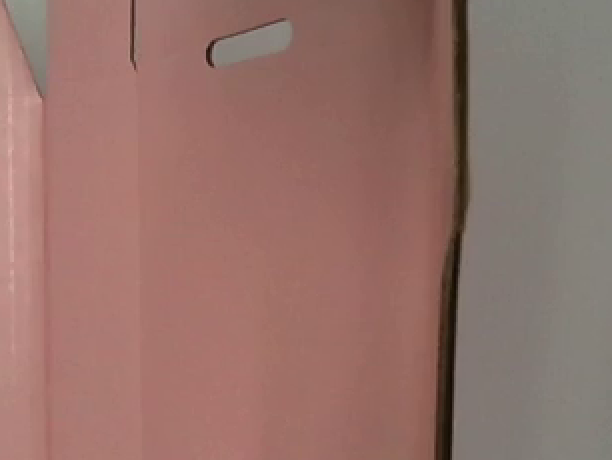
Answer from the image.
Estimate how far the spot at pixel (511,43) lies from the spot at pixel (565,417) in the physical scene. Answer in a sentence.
The Euclidean distance from the spot at pixel (565,417) to the spot at pixel (511,43) measures 0.154 m.
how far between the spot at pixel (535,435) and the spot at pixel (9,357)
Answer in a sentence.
The direct distance between the spot at pixel (535,435) and the spot at pixel (9,357) works out to 0.194 m.
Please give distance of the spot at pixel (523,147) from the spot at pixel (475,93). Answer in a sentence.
Between the spot at pixel (523,147) and the spot at pixel (475,93), the distance is 0.030 m.
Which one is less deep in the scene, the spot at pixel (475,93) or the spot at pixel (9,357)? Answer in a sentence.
Between the spot at pixel (475,93) and the spot at pixel (9,357), the lens is nearest to the spot at pixel (9,357).
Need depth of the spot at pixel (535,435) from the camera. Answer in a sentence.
The spot at pixel (535,435) has a depth from the camera of 0.299 m.
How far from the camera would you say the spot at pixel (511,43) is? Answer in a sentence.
The distance from the camera to the spot at pixel (511,43) is 0.312 m.
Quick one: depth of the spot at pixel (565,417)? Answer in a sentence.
The camera sees the spot at pixel (565,417) at a depth of 0.304 m.
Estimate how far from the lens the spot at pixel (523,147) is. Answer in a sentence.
As far as I can tell, the spot at pixel (523,147) is 0.310 m from the camera.
